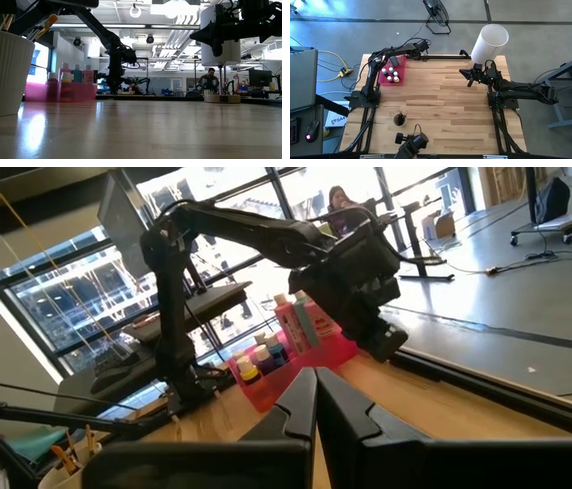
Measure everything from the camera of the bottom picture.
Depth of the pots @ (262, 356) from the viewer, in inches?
22.0 in
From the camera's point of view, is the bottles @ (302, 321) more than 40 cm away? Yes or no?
Yes
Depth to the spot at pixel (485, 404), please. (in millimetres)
359 mm
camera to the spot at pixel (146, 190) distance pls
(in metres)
3.084 m
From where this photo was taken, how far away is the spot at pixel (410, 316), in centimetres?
254.4 cm
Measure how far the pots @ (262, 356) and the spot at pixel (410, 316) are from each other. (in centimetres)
227.5 cm
